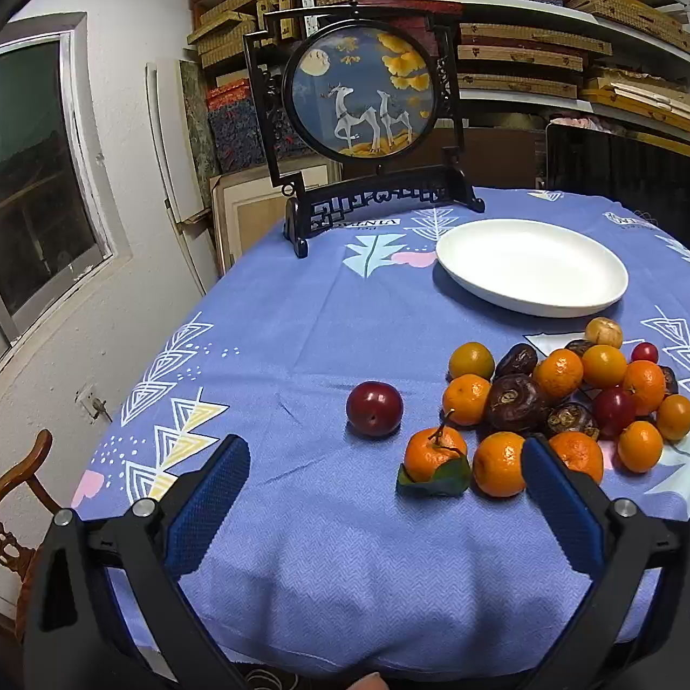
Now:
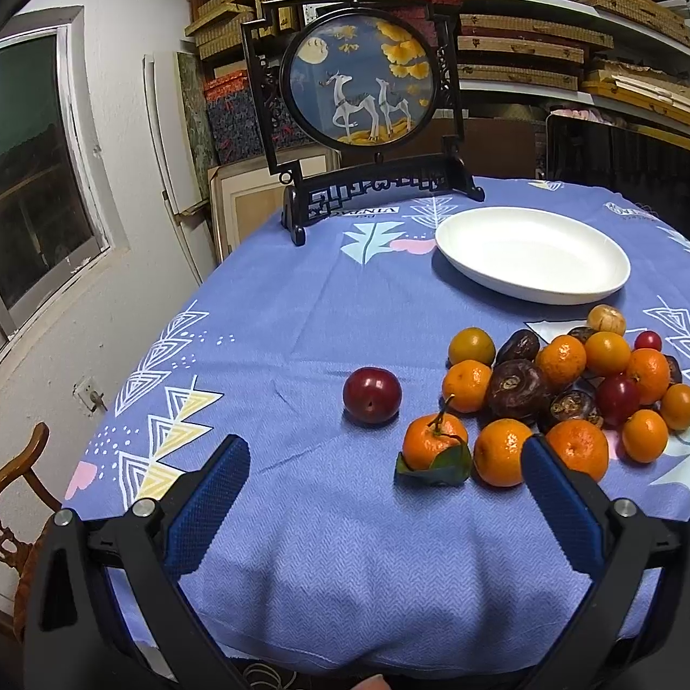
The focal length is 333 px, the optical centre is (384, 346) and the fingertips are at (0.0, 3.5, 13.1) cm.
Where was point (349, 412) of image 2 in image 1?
[352, 425]
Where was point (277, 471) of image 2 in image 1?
[282, 482]
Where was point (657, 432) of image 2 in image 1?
[652, 442]
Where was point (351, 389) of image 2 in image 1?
[354, 403]
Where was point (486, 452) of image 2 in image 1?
[485, 464]
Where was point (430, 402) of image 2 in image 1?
[430, 415]
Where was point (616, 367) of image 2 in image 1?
[613, 379]
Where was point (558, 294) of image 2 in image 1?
[556, 307]
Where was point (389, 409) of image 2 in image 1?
[391, 422]
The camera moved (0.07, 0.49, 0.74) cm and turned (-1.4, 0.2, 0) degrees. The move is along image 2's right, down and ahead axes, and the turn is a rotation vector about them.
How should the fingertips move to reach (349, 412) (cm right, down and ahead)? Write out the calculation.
Match in image 1: (352, 425)
Lens distortion: small
Corrected for the turn = (352, 425) rotated by (1.4, -0.2, 0) degrees = (351, 416)
Shift in y = 416 - 412 = 4 px, too small to triangulate
Depth: about 23.1 cm
Right of the camera = (x - centre x) * depth / focal length = (349 - 384) * 23.1 / 333 = -2.4 cm
Down from the camera = (y - centre y) * depth / focal length = (412 - 346) * 23.1 / 333 = 4.6 cm
Offset = (right, down, depth) - fingertips = (-2.4, 4.6, 23.1) - (0.0, 3.5, 13.1) = (-2.4, 1.1, 10.0) cm
Between the fingers? no
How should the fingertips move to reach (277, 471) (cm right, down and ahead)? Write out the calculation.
Match in image 1: (282, 482)
Lens distortion: too large to triangulate
Depth: about 20.8 cm
Right of the camera: about -7.3 cm
Down from the camera: about 8.6 cm
Offset = (right, down, depth) - fingertips = (-7.3, 8.6, 20.8) - (0.0, 3.5, 13.1) = (-7.3, 5.1, 7.7) cm
Between the fingers? no
